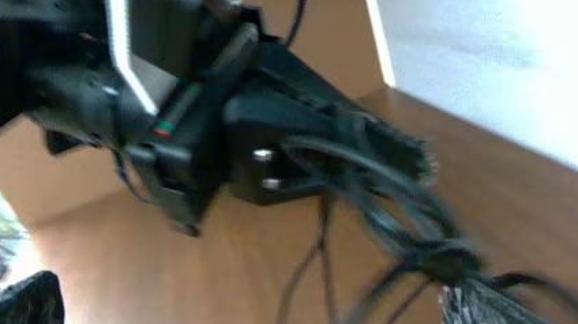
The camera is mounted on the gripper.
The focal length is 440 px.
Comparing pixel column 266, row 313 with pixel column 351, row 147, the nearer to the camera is pixel column 351, row 147.
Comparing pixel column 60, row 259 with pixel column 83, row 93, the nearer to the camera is pixel column 83, row 93.
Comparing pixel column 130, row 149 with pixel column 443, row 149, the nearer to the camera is pixel column 130, row 149.
